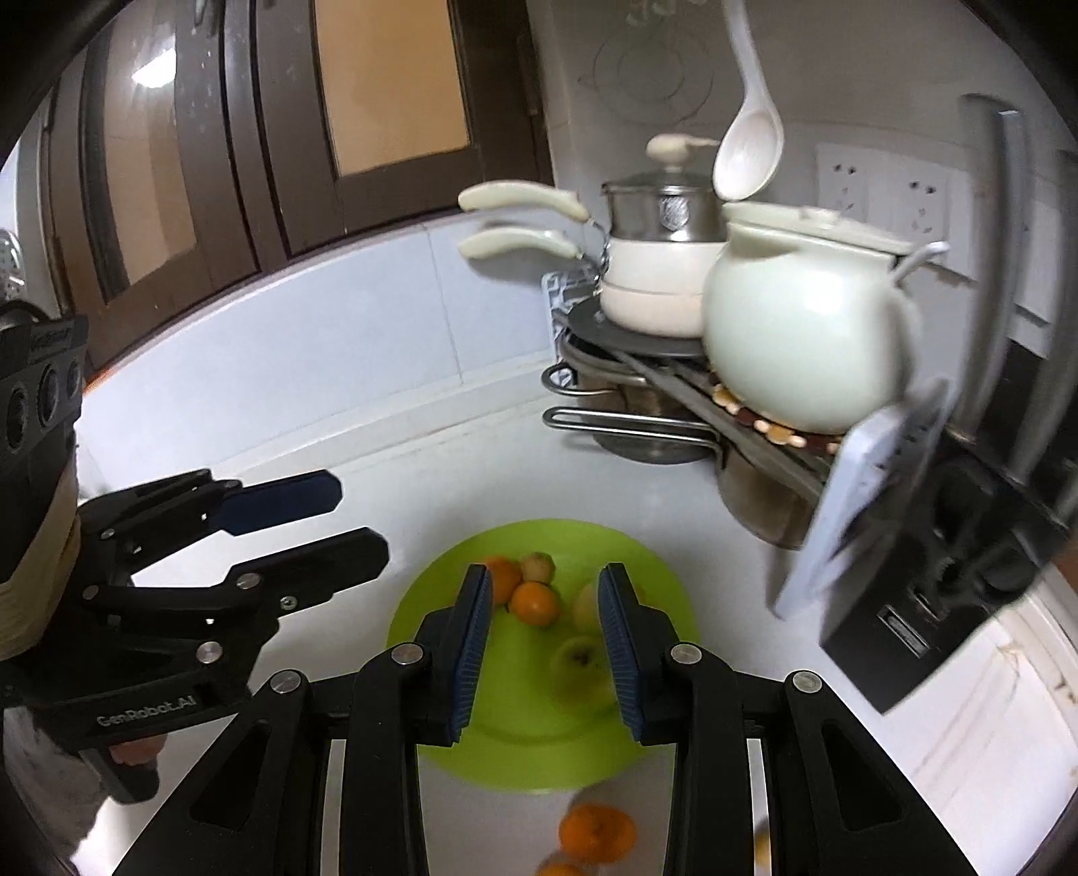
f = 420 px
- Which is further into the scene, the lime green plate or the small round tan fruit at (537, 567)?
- the small round tan fruit
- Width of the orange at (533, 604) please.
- 3.5cm
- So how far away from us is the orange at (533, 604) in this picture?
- 27.5cm
